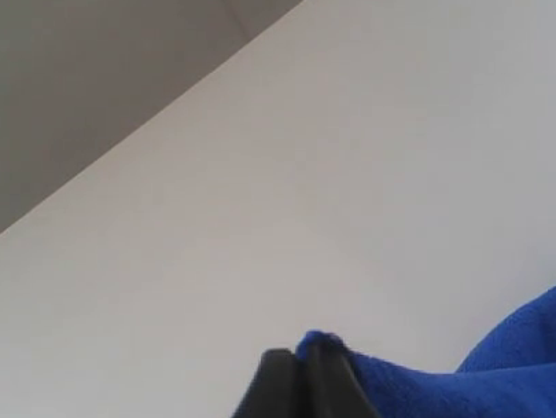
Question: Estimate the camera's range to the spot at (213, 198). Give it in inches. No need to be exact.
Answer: It's 21in away.

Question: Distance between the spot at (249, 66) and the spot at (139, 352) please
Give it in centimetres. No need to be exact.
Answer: Around 30cm, point to point.

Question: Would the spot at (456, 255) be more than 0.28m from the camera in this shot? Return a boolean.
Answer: True

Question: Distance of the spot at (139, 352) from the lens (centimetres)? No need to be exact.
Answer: It's about 46cm away.

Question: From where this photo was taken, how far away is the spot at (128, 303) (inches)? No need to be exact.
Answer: About 19in from the camera.

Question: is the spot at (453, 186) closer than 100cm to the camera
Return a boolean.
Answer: True

